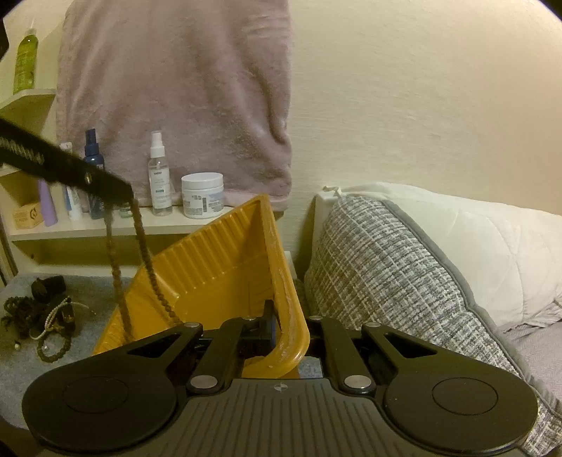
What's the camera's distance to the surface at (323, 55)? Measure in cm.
Somewhere near 36.7 centimeters.
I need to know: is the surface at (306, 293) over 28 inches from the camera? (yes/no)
no
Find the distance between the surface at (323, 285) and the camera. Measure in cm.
That's 29.7 centimeters.
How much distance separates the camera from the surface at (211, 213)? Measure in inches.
14.4 inches, roughly.
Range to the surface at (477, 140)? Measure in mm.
456 millimeters.
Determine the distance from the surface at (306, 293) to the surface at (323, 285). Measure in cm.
That's roughly 5.9 centimeters.
